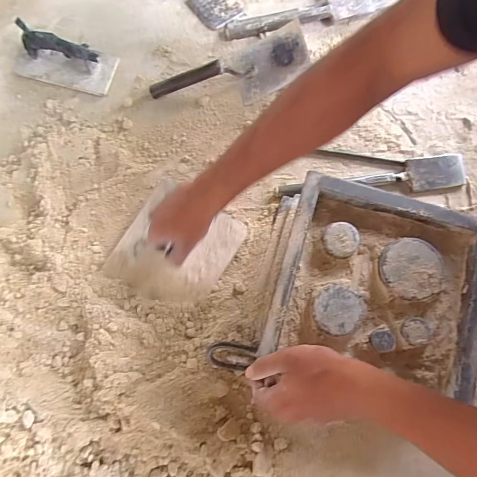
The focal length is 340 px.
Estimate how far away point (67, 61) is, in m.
0.580
